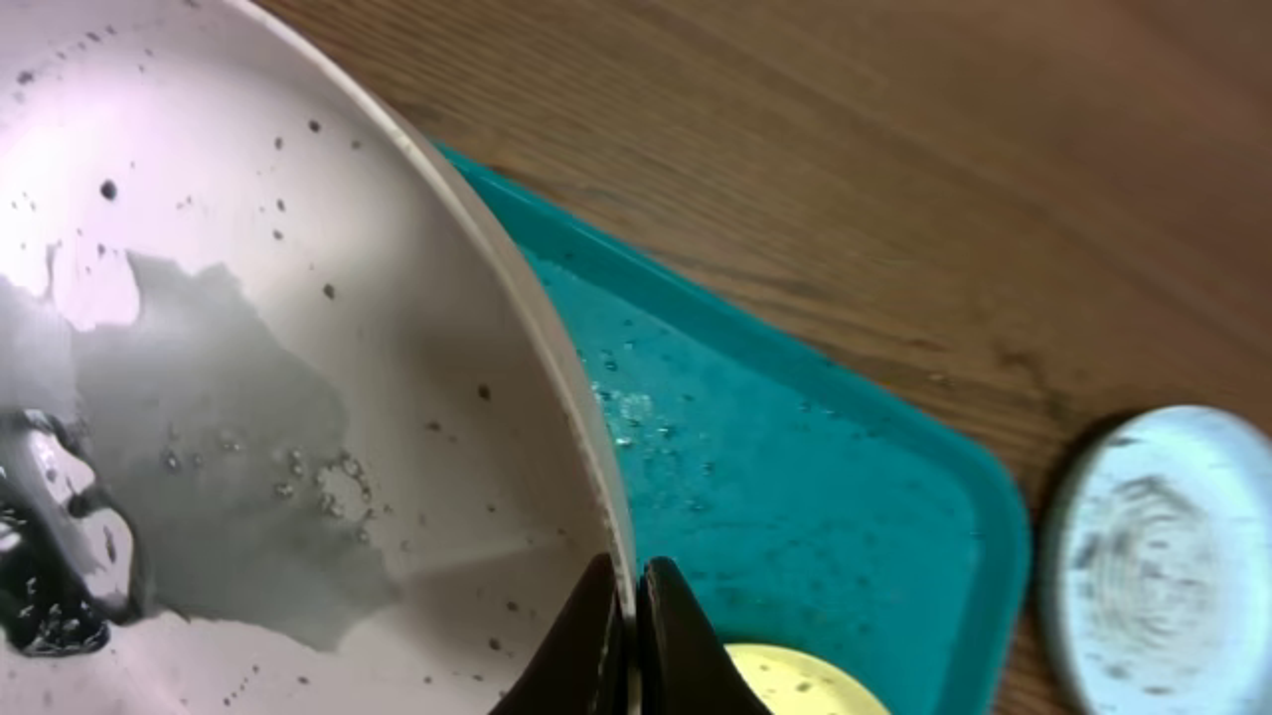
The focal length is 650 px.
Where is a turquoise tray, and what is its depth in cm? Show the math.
Location: (831, 515)
Opposite edges: (647, 556), (774, 329)
Size in the image = √((774 − 647)² + (556 − 329)²) = 260 px
Actual size ≈ 10.6 cm
Distance from the camera = focal length × actual size / size in the image = 650 × 10.6 / 260 = 26.5 cm
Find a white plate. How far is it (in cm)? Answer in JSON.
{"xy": [1159, 539], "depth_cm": 32.5}
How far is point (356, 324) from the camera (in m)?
0.115
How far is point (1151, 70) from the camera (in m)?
0.362
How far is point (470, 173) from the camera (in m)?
0.245
